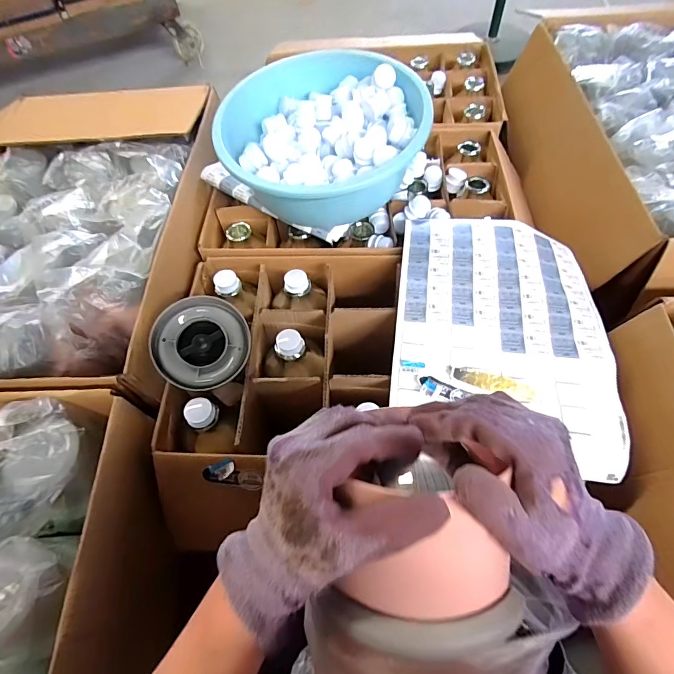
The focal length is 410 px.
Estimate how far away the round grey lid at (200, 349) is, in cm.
60.2
